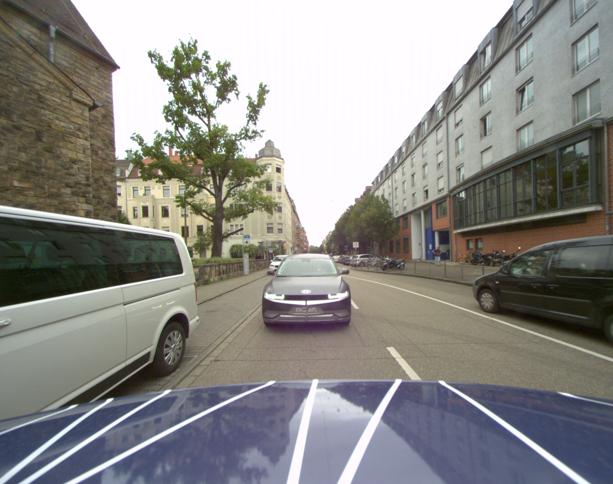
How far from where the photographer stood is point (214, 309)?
7.85 metres

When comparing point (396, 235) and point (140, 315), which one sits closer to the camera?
point (140, 315)

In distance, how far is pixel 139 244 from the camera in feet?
10.1

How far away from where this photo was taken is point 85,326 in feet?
6.95

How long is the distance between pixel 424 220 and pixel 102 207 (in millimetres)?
32187

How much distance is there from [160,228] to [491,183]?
4729 centimetres

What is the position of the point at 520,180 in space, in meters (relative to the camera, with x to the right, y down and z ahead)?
(13.68, -3.85, 15.38)

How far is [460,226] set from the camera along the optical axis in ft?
73.4

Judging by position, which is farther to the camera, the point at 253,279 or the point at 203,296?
the point at 253,279

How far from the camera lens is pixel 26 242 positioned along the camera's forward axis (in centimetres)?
188

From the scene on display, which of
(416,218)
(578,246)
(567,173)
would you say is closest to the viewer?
(578,246)

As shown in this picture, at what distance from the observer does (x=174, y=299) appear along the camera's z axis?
3.44 meters

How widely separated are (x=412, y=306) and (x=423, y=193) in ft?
91.0

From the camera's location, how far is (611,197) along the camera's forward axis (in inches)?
443

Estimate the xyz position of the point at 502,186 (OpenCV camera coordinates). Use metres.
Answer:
(13.80, -3.85, 17.02)

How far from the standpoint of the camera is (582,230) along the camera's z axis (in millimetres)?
12514

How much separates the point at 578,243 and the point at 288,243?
146 feet

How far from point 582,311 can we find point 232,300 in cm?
943

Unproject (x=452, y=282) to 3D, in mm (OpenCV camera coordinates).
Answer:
(7958, 2186, 12882)

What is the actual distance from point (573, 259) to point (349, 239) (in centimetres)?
5592

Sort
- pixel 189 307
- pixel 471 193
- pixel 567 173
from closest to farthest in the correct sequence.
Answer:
pixel 189 307
pixel 567 173
pixel 471 193

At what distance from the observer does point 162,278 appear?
3.37 metres
